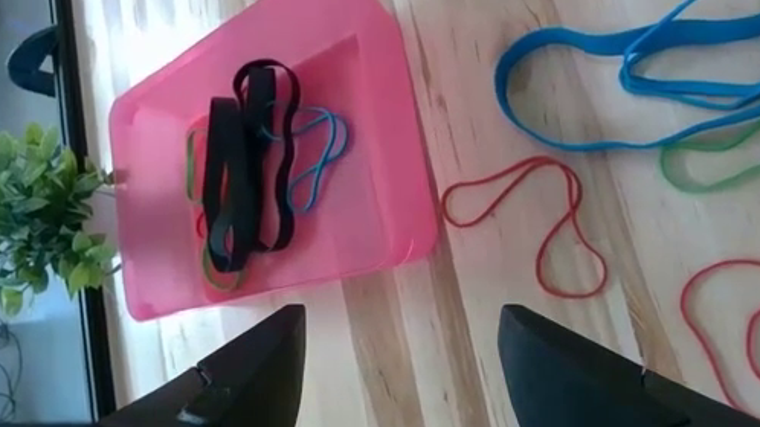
(1) If one arm comes in from the left edge of the photo and another from the right, which arm is nearer to the green potted plant, left or right?
A) left
B) right
Solution: A
(2) Which half, bottom or top, does the green potted plant occupy after the frame is given a three-quarter turn clockwise?
A) top
B) bottom
Solution: B
